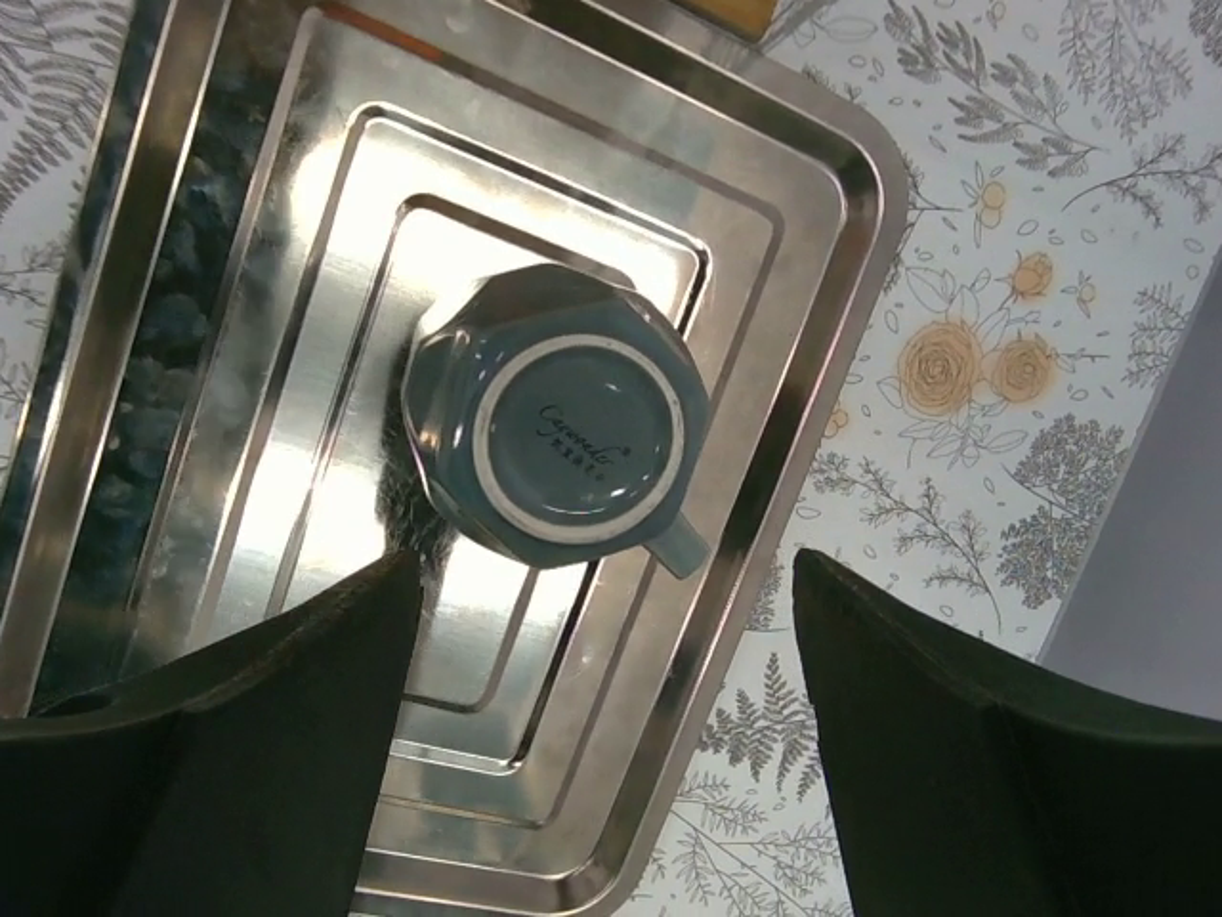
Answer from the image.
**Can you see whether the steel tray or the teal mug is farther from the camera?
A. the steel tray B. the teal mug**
A

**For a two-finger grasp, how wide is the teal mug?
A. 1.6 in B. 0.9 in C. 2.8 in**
C

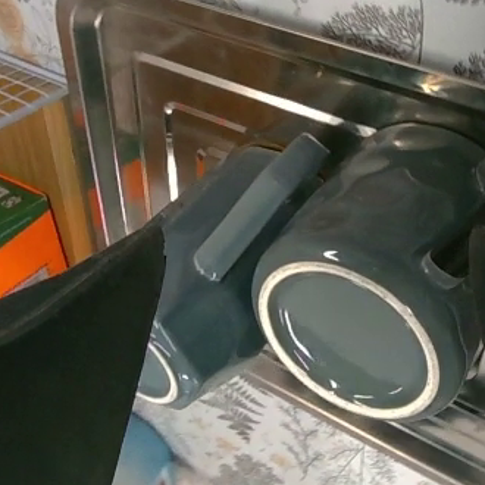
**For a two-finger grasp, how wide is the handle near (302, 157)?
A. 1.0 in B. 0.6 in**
B

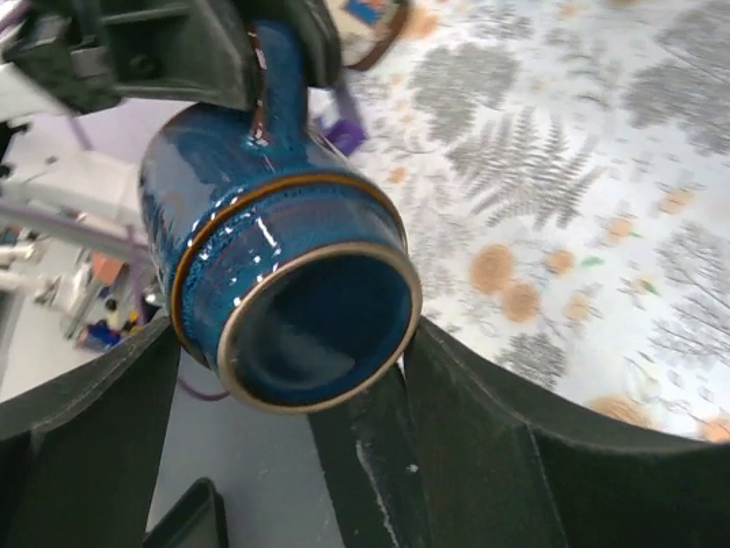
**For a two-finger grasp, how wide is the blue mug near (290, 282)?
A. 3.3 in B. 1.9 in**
B

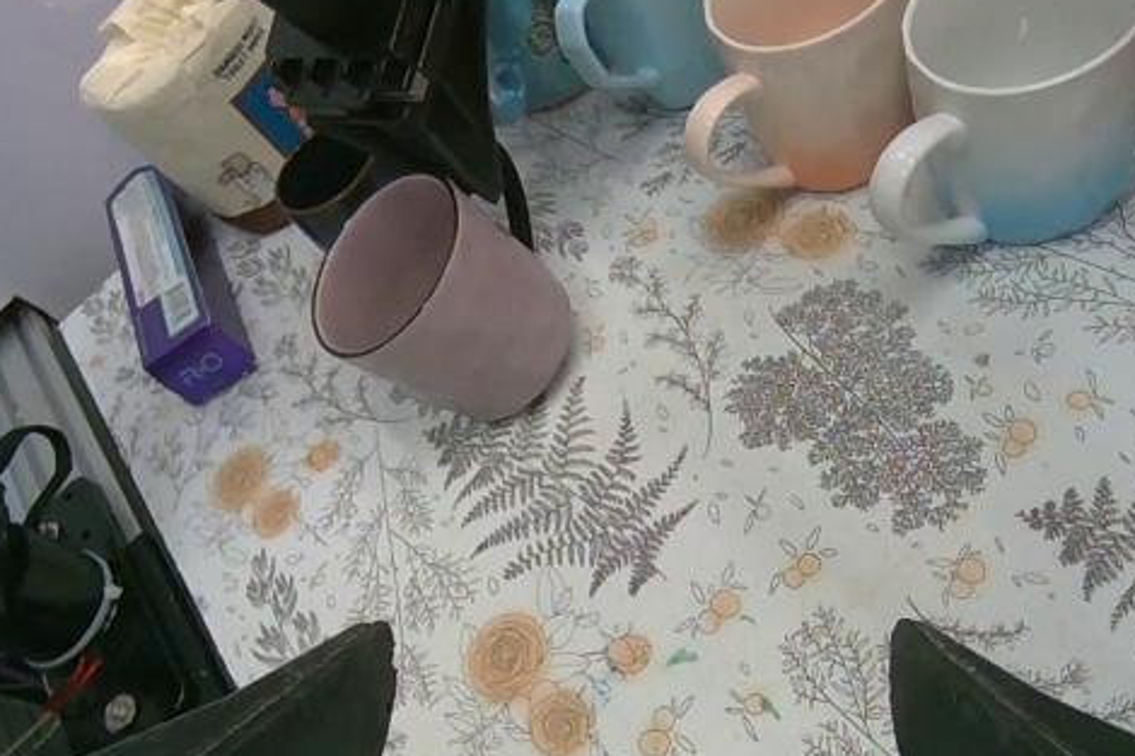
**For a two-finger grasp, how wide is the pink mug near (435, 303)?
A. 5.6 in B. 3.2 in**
B

